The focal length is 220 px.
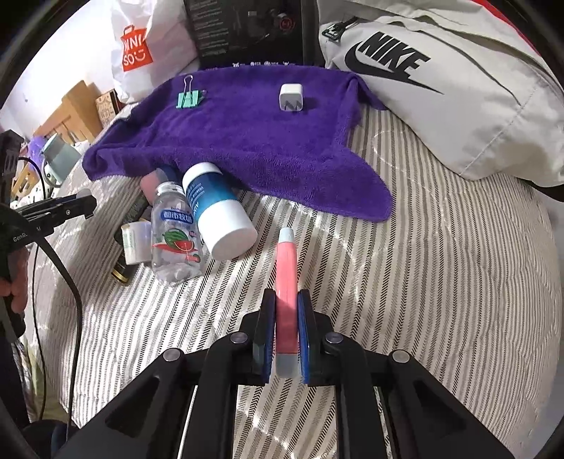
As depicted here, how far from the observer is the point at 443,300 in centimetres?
12.8

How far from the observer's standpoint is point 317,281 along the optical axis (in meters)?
0.14

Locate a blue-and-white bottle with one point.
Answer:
(216, 215)

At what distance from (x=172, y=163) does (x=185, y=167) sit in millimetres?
16

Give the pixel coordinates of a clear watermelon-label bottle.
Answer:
(175,233)

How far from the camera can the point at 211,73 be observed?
0.26m

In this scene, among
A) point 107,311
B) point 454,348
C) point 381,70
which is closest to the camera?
point 454,348

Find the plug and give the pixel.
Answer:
(291, 98)

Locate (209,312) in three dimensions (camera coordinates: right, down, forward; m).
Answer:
(-0.054, 0.051, 0.139)

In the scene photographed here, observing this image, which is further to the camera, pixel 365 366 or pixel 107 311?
pixel 107 311

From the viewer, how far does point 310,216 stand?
166 mm

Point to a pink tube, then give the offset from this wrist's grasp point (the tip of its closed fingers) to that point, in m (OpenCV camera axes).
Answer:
[286,279], offset (-0.002, -0.015, -0.013)

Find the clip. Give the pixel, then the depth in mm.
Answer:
(189,97), 251 mm

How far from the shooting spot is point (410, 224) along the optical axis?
15.7 cm

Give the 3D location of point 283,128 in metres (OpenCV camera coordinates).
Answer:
(-0.004, -0.119, 0.212)

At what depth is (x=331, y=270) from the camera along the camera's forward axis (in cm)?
14.7

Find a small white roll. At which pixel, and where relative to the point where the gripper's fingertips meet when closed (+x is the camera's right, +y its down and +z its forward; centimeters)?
[133, 240], offset (-11.8, -3.6, 0.7)

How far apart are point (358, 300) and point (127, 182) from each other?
0.918 feet

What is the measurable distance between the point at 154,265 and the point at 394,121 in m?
0.29

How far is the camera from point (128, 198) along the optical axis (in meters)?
0.20

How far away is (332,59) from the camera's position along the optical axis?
0.23 meters

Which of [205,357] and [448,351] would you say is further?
[448,351]

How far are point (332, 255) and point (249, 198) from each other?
8.3 centimetres
